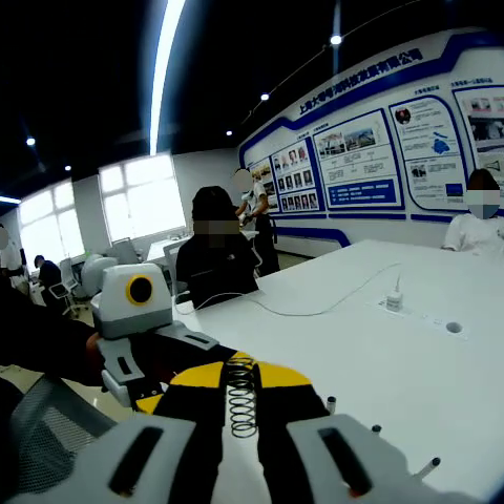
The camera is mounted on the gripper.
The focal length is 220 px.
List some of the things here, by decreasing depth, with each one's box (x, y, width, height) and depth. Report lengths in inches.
- mesh office chair: [48, 258, 34, 58]; 105.9 in
- white power adapter: [386, 272, 17, 40]; 16.2 in

